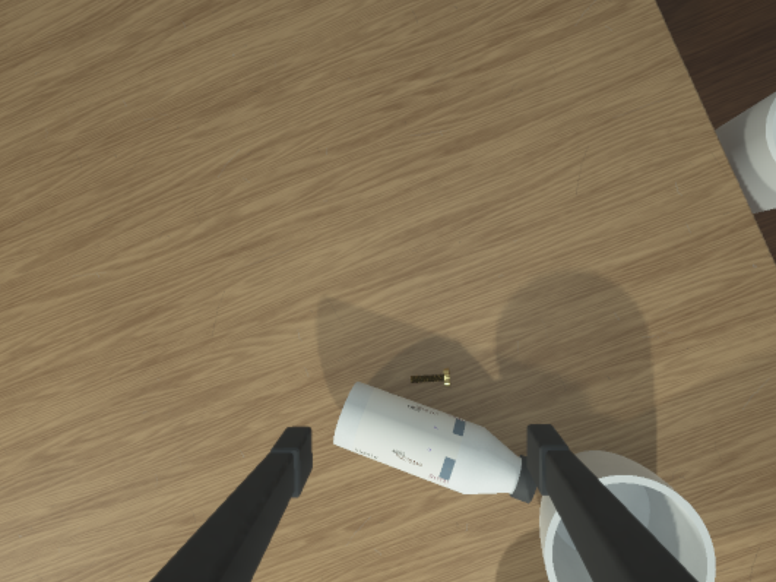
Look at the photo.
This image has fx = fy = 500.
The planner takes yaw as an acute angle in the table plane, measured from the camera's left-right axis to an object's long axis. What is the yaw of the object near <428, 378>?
4°
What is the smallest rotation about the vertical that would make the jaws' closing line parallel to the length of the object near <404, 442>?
19°
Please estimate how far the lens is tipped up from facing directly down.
10°
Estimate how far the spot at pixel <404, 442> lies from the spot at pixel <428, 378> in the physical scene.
6 centimeters
